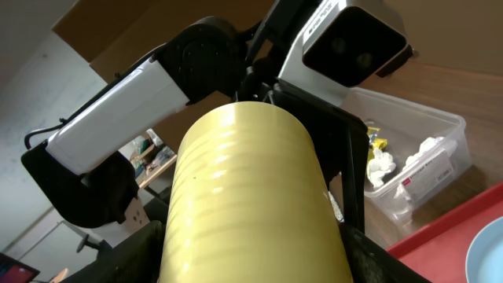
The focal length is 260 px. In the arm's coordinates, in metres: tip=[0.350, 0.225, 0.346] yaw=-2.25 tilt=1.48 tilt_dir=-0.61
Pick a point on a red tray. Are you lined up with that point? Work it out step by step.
Red tray: at (432, 251)
Spot straight below the gripper: (248, 234)
Gap right in the picture ≈ 0.061 m
Gap up in the picture ≈ 0.169 m, ignoring height (the point only appears below the landing spot because of the viewpoint)
Picture right, in the arm's axes = (cos(yaw), sin(yaw)) = (cos(-2.25), sin(-2.25)) = (-0.628, -0.778)
Picture up, in the arm's axes = (-sin(yaw), cos(yaw)) = (0.778, -0.628)
Move = gap right · picture right + gap up · picture up = 0.061 · (-0.628, -0.778) + 0.169 · (0.778, -0.628) = (0.093, -0.154) m
Target = tip + move = (0.350, 0.225) + (0.093, -0.154) = (0.443, 0.071) m
Length of the move = √(0.093² + (-0.154)²) = 0.180 m
Lined up (within 0.02 m)? 0.180 ≥ 0.02, so no
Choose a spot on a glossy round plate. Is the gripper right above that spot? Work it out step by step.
Glossy round plate: at (484, 256)
Spot straight below the gripper: (248, 234)
Gap right in the picture ≈ 0.108 m
Gap up in the picture ≈ 0.137 m, ignoring height (the point only appears below the landing spot because of the viewpoint)
Picture right, in the arm's axes = (cos(yaw), sin(yaw)) = (cos(-2.25), sin(-2.25)) = (-0.628, -0.778)
Picture up, in the arm's axes = (-sin(yaw), cos(yaw)) = (0.778, -0.628)
Move = gap right · picture right + gap up · picture up = 0.108 · (-0.628, -0.778) + 0.137 · (0.778, -0.628) = (0.039, -0.170) m
Target = tip + move = (0.350, 0.225) + (0.039, -0.170) = (0.389, 0.055) m
Length of the move = √(0.039² + (-0.170)²) = 0.174 m
Lined up (within 0.02 m)? 0.174 ≥ 0.02, so no
